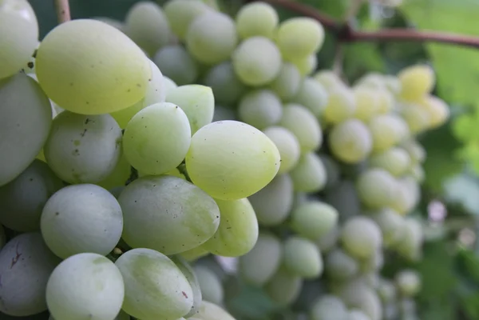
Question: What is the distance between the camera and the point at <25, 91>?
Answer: around 15.9 cm

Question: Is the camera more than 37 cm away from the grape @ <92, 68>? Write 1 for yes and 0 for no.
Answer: 0

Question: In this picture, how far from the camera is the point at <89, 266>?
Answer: around 15.1 cm

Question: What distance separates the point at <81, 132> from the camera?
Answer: around 16.6 cm

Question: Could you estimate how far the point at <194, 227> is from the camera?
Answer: around 16.7 cm

